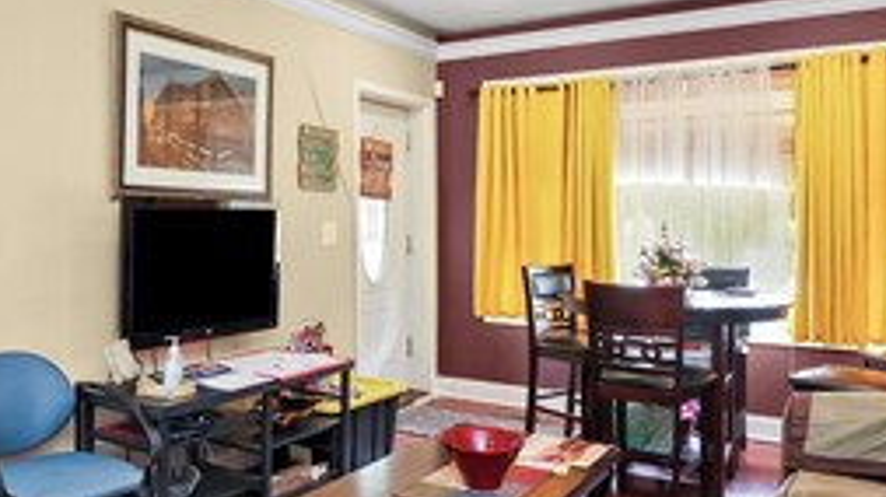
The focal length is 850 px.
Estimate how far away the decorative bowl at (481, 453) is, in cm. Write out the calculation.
Edges: (439, 440), (524, 440)
True size ≈ 23.4 cm
Apparent size = 524 − 439 = 85 px
Depth = focal length × true size / apparent size = 850 × 23.4 / 85 = 234.0 cm
